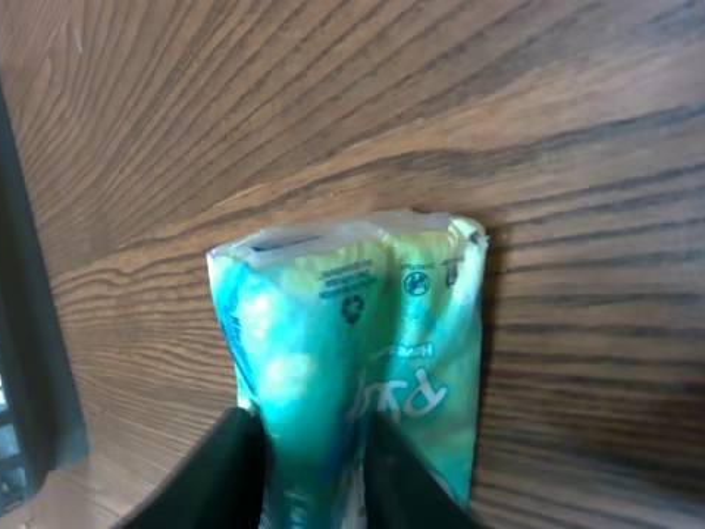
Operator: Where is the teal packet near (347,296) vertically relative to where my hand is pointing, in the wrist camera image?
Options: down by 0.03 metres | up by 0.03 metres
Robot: up by 0.03 metres
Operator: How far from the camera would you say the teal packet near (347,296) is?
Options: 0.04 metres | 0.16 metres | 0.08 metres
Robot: 0.08 metres
